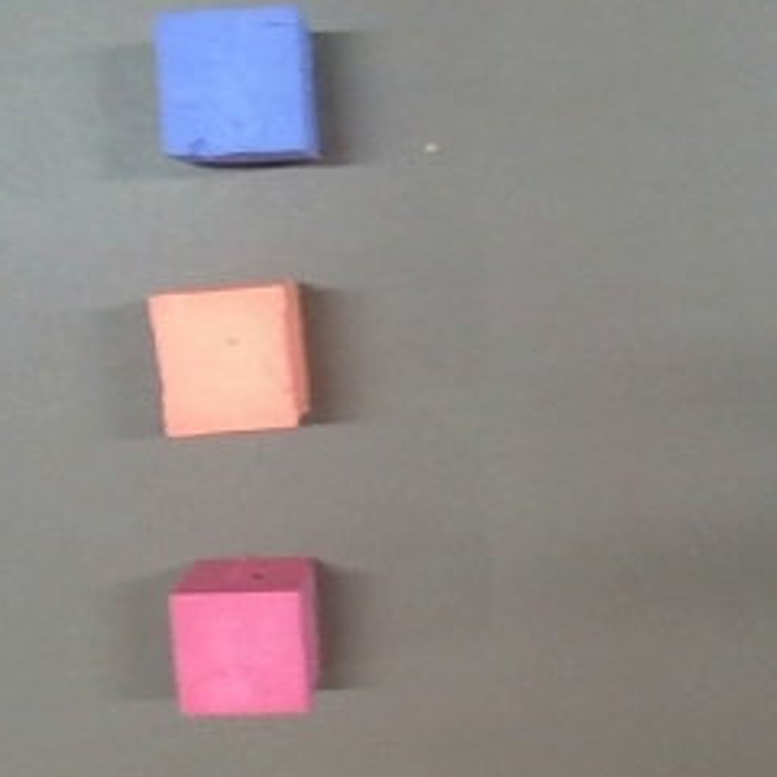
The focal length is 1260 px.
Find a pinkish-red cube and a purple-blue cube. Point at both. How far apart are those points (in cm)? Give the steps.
Pinkish-red cube: pixel (247, 639), depth ≈ 57.8 cm
Purple-blue cube: pixel (237, 92), depth ≈ 53.0 cm
Offset in the image plane ≈ 23.7 cm
Depth offset = 57.8 - 53.0 = 4.8 cm
Straight-line distance = √(offset in the image plane² + depth offset²) = √(23.7² + 4.8²) = 24.2 cm
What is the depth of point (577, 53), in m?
0.581
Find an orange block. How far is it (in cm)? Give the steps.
Location: (231, 360)
Edge pixels: (155, 368), (307, 353)
Size in pixels = √((307 - 155)² + (368 - 353)²) = 153 px
Real size ≈ 6.7 cm
Distance = focal length · real size / size in pixels = 1260 · 6.7 / 153 = 55.2 cm
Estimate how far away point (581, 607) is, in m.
0.633
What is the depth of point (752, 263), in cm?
59.8
